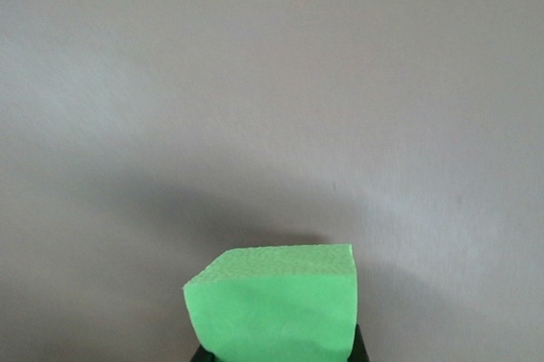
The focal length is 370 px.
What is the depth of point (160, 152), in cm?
22.8
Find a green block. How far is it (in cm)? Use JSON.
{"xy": [272, 309], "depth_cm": 12.3}
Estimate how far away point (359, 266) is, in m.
0.219
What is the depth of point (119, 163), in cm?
23.0
